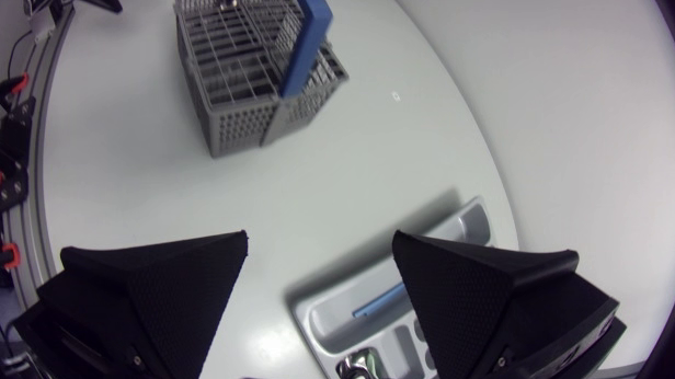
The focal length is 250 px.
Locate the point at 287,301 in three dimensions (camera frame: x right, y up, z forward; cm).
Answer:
(-5.8, -13.5, 27.3)

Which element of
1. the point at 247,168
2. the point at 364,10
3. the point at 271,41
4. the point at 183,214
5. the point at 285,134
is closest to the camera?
the point at 271,41

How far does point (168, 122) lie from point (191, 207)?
0.388 ft

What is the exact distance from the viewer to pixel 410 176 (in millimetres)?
404

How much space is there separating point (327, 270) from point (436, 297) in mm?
247

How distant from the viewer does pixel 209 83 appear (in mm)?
180

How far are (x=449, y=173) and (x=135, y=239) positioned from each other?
1.707 ft

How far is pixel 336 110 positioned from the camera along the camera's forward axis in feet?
1.23

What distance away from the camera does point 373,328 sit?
0.926 ft

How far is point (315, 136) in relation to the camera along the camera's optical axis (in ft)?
1.14

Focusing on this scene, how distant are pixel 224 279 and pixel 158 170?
24.2 centimetres

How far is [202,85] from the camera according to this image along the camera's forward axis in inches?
6.78

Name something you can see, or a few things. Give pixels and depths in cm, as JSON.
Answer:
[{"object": "thin blue strip", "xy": [377, 301], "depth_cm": 31.6}]

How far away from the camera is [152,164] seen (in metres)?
0.24

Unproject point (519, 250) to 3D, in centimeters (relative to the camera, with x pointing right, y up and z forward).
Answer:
(52.8, -18.4, 56.3)

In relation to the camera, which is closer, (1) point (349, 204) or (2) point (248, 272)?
(2) point (248, 272)

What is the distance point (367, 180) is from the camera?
0.36m
